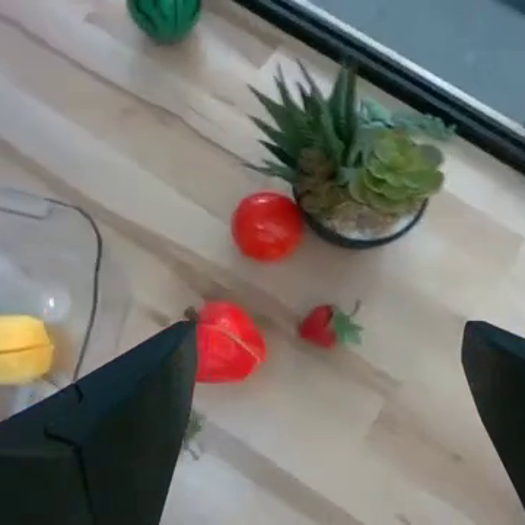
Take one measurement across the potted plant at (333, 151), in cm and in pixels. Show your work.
True span: about 12.7 cm
Edge pixels: (269, 114), (426, 205)
Span in the image = sqrt((426 - 269)^2 + (205 - 114)^2) = 181 px
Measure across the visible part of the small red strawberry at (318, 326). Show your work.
True span: about 4.5 cm
Edge pixels: (297, 328), (356, 324)
Span in the image = sqrt((356 - 297)^2 + (328 - 324)^2) = 59 px
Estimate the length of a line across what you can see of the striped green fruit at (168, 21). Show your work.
True span: about 5.1 cm
Edge pixels: (134, 21), (196, 21)
Span in the image = 196 - 134 = 62 px
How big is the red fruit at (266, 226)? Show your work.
True span: about 5.3 cm
Edge pixels: (232, 226), (302, 226)
Span in the image = 302 - 232 = 70 px
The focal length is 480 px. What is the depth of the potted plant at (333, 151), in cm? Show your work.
Depth = focal length * true span / span in the image = 480 * 12.7 / 181 = 33.7 cm
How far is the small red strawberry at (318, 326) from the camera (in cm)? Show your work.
Depth = focal length * true span / span in the image = 480 * 4.5 / 59 = 36.6 cm
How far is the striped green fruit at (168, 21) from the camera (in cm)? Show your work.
Depth = focal length * true span / span in the image = 480 * 5.1 / 62 = 39.5 cm
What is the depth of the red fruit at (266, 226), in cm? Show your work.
Depth = focal length * true span / span in the image = 480 * 5.3 / 70 = 36.3 cm
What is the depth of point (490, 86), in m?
1.443
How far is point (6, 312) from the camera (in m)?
0.364
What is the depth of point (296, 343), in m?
0.372
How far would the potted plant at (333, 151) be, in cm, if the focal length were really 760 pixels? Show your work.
Depth = focal length * true span / span in the image = 760 * 12.7 / 181 = 53.3 cm
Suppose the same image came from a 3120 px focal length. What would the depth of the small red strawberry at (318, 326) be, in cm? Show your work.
Depth = focal length * true span / span in the image = 3120 * 4.5 / 59 = 238.0 cm
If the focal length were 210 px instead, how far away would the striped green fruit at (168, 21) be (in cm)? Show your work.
Depth = focal length * true span / span in the image = 210 * 5.1 / 62 = 17.3 cm
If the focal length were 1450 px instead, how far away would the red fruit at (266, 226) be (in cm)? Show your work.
Depth = focal length * true span / span in the image = 1450 * 5.3 / 70 = 109.8 cm
